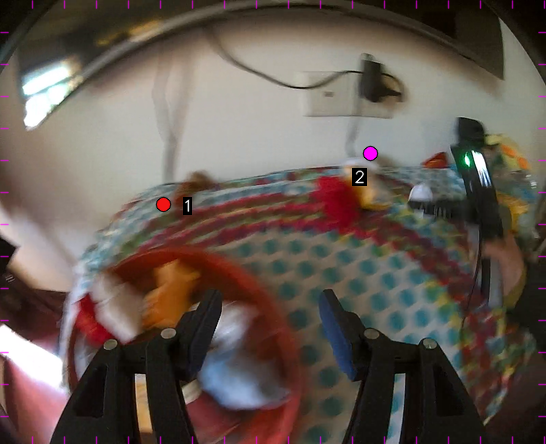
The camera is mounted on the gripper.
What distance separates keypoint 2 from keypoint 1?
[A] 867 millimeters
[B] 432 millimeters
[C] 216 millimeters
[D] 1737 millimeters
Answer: B
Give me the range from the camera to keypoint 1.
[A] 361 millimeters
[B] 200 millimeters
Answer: A
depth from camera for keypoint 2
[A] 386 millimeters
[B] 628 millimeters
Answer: A
